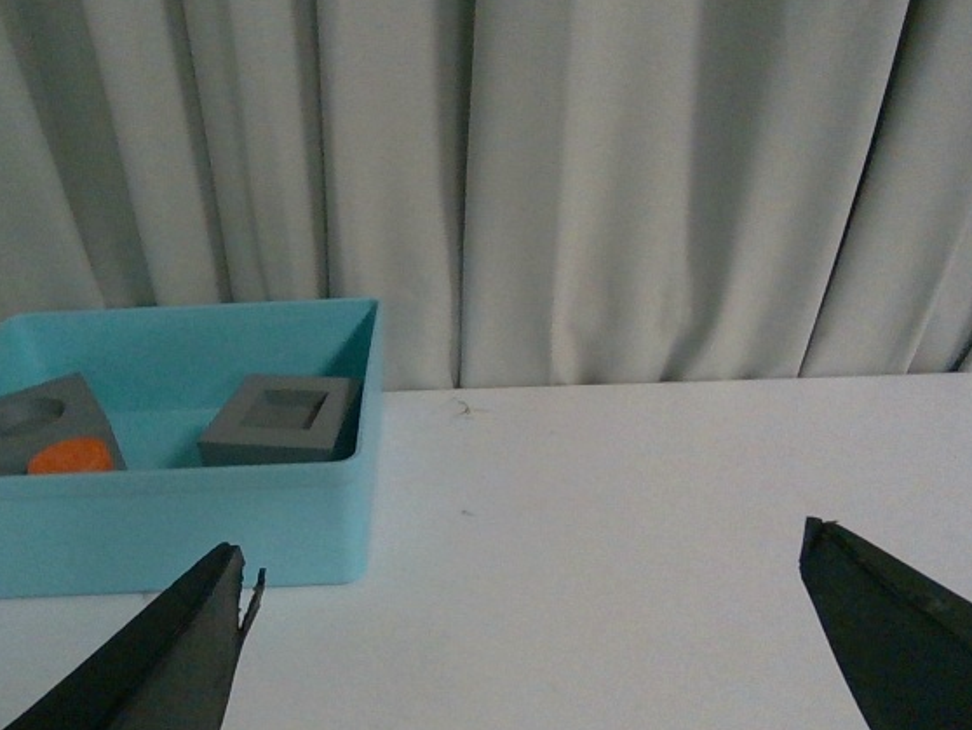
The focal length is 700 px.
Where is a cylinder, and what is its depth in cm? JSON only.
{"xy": [70, 459], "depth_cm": 44.1}
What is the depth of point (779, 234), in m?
0.561
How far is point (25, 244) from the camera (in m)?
0.566
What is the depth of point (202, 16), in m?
0.469
